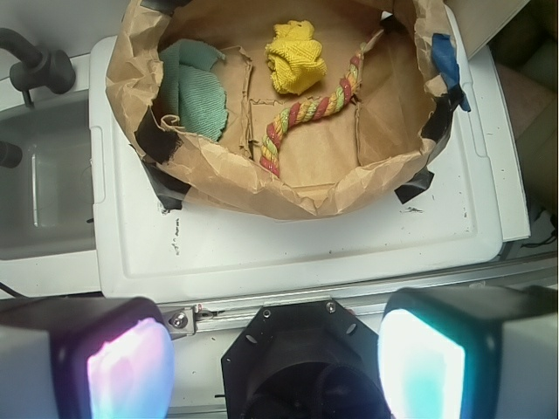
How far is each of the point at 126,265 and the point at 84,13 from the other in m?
0.272

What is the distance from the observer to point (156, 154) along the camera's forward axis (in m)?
0.177

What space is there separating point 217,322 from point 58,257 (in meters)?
0.193

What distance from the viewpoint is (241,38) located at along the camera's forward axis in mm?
290

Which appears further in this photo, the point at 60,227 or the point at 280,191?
the point at 60,227

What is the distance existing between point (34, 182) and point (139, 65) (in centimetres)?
23.5

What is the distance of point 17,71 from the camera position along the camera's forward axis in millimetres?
293

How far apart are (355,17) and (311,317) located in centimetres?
29.5

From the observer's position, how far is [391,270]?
10.77 inches

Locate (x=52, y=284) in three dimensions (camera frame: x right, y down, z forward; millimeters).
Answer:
(-235, 78, 303)

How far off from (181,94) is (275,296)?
0.212 m

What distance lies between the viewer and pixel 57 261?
30.5 centimetres

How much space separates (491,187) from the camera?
0.277 meters

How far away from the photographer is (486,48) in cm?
29.0

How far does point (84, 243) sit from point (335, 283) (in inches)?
10.68

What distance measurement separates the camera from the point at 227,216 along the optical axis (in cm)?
28.3

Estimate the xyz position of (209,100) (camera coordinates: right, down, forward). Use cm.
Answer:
(-5.6, -11.1, 28.1)

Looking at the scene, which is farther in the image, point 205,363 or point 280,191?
point 205,363

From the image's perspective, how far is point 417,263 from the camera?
27.3 cm

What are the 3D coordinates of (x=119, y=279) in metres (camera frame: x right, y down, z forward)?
(-0.146, 0.066, 0.282)

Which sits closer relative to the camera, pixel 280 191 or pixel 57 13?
pixel 280 191
